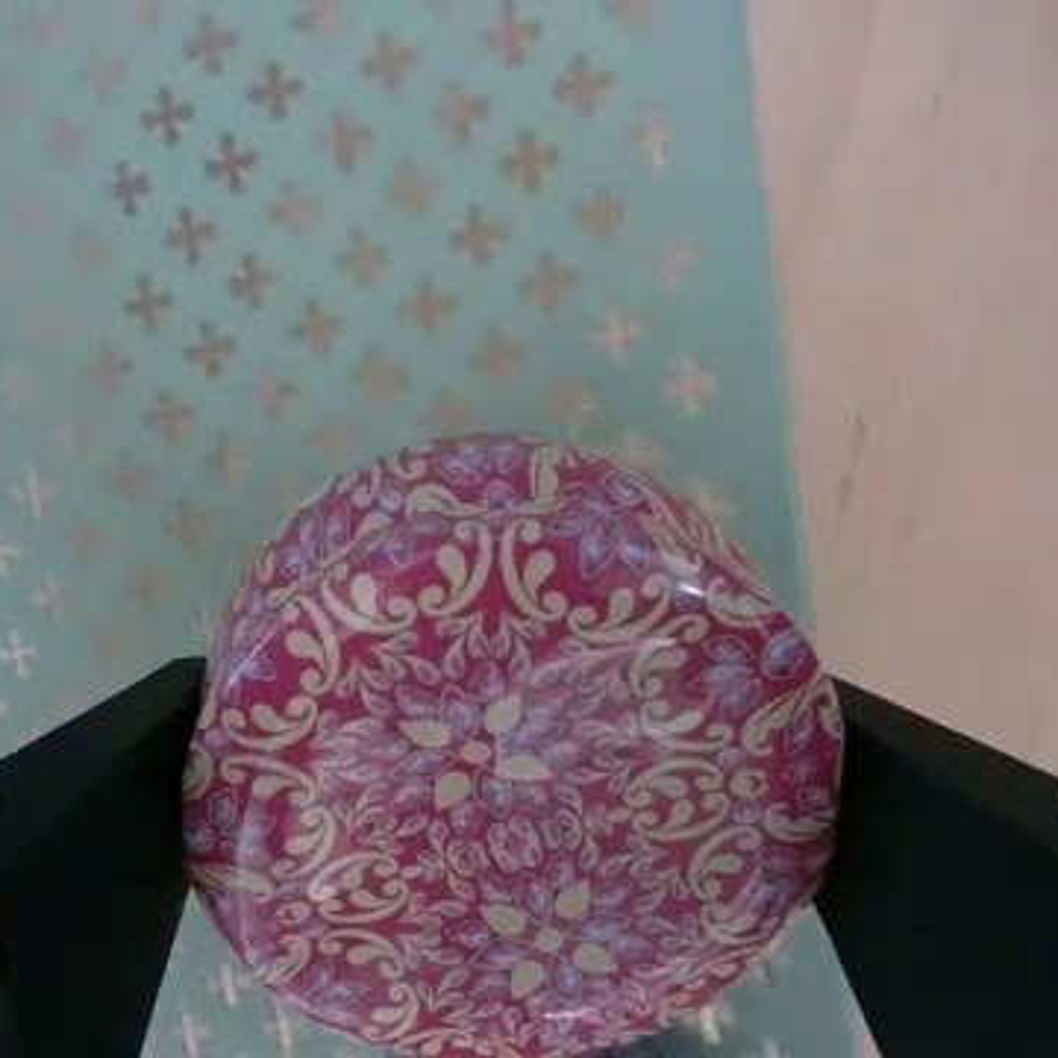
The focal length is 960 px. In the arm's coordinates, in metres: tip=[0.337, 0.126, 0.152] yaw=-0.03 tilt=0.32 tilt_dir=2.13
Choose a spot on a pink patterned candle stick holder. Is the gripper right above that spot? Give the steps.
Pink patterned candle stick holder: pixel (515, 733)
Spot straight below the gripper: (490, 704)
Error right in the image: about 0.005 m
Error up in the image: about 0.005 m (measured in the arm's xy plane; from this camera angle, the point appears below the landing spot)
Image right, in the arm's axes = (cos(yaw), sin(yaw)) = (cos(-0.03), sin(-0.03)) = (1.000, -0.030)
Image up, in the arm's axes = (-sin(yaw), cos(yaw)) = (0.030, 1.000)
Move = error right * image right + error up * image up = 0.005 * (1.000, -0.030) + 0.005 * (0.030, 1.000) = (0.005, 0.005) m
Goal = tip + move = (0.337, 0.126) + (0.005, 0.005) = (0.342, 0.131) m
Length of the move = sqrt(0.005^2 + 0.005^2) = 0.007 m
Lined up (within 0.02 m)? 0.007 < 0.02, so yes
